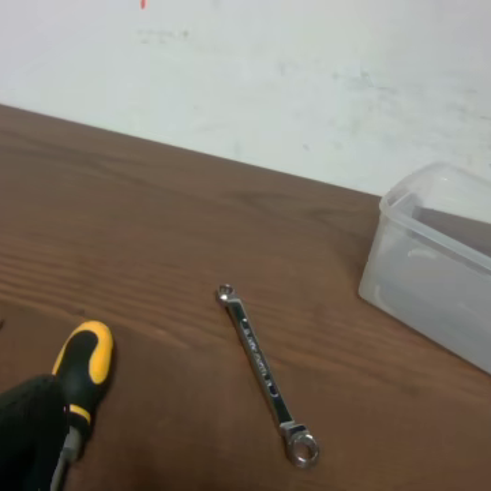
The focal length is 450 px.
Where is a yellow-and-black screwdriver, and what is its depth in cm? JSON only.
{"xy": [82, 367], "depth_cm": 25.2}
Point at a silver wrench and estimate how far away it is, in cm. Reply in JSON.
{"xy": [303, 450], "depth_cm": 27.1}
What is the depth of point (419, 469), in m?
0.278
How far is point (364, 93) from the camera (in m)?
0.558
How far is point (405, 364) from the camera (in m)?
0.354
